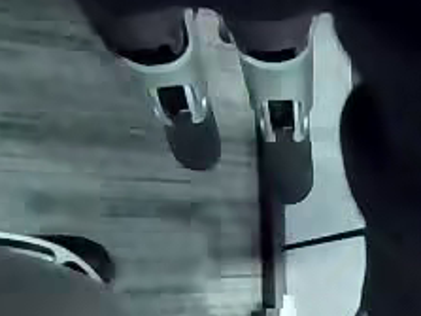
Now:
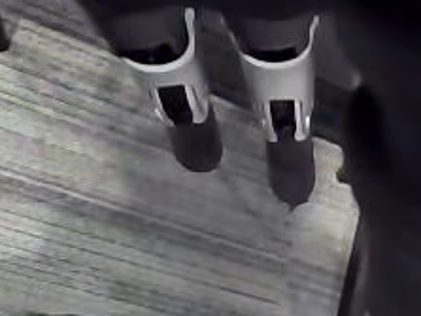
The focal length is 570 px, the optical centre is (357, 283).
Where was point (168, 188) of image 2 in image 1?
[50, 86]
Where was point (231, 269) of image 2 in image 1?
[143, 159]
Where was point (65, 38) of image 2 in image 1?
out of view
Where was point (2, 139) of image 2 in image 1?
out of view
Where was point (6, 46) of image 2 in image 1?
out of view
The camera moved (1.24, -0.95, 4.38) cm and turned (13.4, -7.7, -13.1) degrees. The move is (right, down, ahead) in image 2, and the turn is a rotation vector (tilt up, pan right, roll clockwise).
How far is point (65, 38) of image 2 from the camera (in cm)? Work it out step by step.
Match in image 1: out of view, so can't triangulate
Depth by eye ≈ 63.1 cm
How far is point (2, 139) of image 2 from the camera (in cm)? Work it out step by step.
Match in image 1: out of view, so can't triangulate
Depth by eye ≈ 59.5 cm
